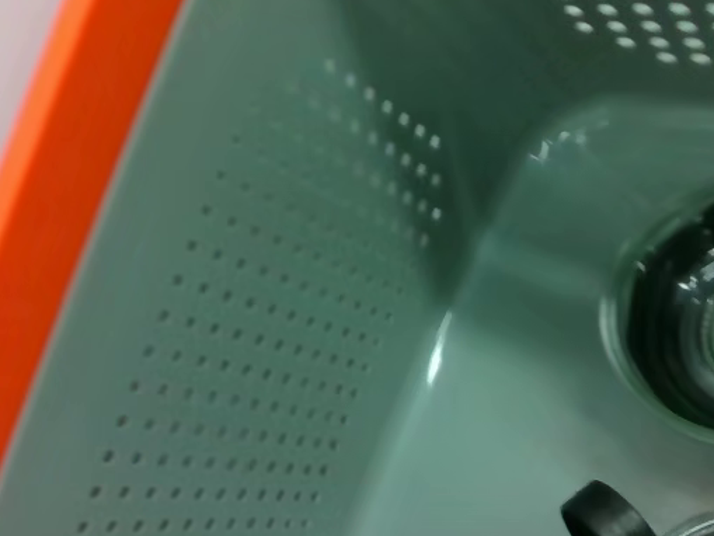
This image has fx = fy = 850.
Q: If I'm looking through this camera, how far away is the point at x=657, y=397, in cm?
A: 26.3 centimeters
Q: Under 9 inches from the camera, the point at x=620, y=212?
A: no
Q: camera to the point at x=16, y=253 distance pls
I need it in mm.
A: 183 millimeters
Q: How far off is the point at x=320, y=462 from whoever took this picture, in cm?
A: 30.3 centimeters
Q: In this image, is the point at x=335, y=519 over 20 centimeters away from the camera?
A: yes
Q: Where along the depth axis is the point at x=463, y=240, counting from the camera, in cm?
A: 32.5 centimeters
